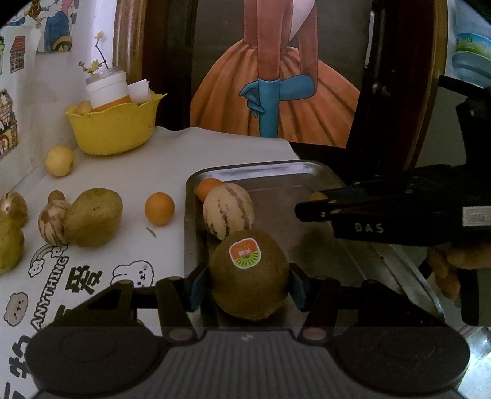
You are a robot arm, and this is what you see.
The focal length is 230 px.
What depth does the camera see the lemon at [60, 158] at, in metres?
0.277 m.

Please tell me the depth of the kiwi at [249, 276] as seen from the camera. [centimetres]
13.0 cm.

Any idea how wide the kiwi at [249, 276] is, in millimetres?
50 mm.

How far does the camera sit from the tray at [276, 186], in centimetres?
30.8 cm.

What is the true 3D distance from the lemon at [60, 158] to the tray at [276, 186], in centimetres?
35.8 cm.

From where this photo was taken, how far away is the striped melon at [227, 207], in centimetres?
19.7 cm.

